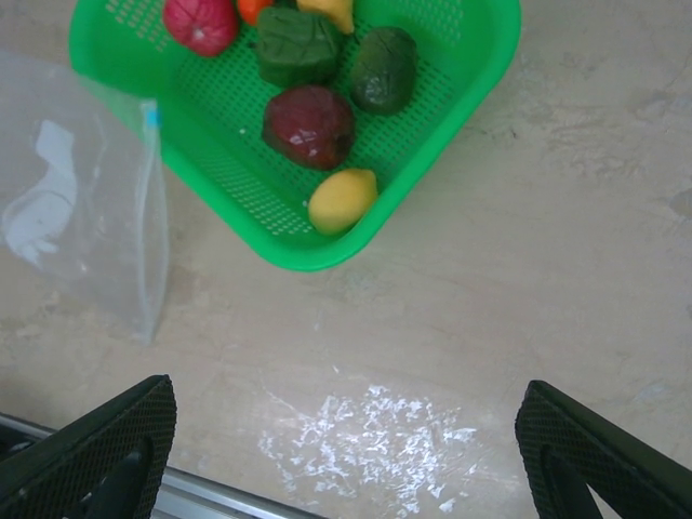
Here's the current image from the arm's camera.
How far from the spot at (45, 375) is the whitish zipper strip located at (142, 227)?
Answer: It comes to 22.9 centimetres.
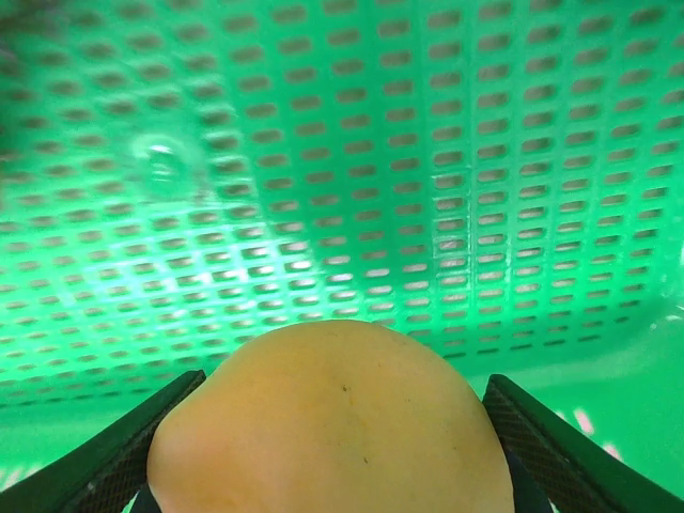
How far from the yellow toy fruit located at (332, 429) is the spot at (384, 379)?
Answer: It comes to 1.4 centimetres.
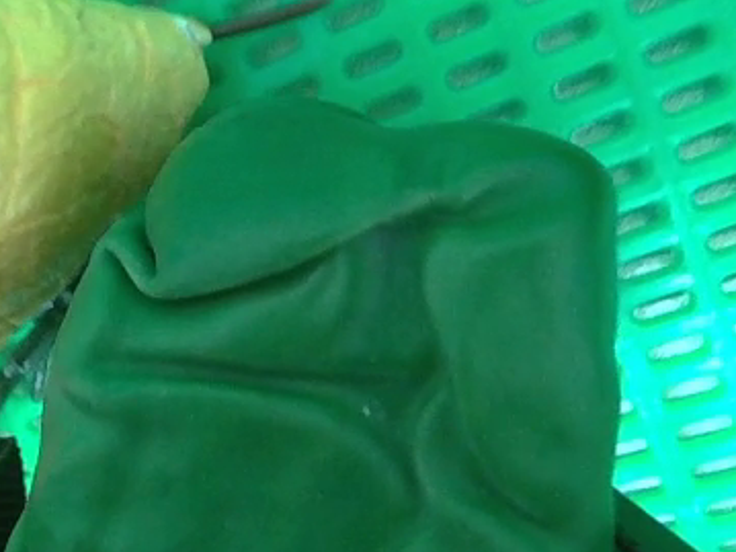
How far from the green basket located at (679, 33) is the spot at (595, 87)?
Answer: It comes to 1.2 centimetres.
